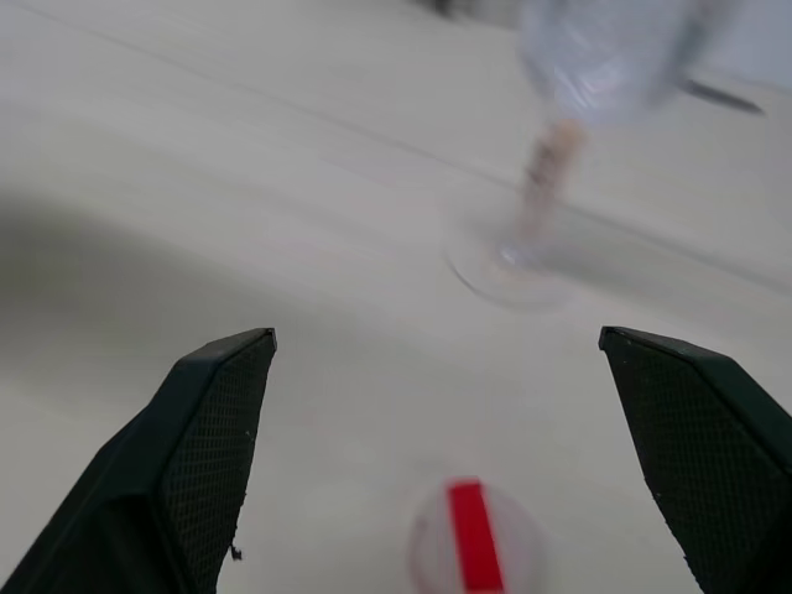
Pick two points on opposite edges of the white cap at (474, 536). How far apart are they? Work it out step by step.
Physical size ≈ 4.0 cm
Endpoints: (412, 536), (537, 536)
Size in pixels = 537 − 412 = 125 px
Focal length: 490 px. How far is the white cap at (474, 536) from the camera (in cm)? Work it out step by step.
Depth = focal length × physical size ÷ size in pixels = 490 × 4.0 ÷ 125 = 15.7 cm
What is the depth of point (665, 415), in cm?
8.0
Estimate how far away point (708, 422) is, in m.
0.070
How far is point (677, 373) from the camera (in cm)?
7.7
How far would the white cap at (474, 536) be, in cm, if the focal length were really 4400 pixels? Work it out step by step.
Depth = focal length × physical size ÷ size in pixels = 4400 × 4.0 ÷ 125 = 140.8 cm
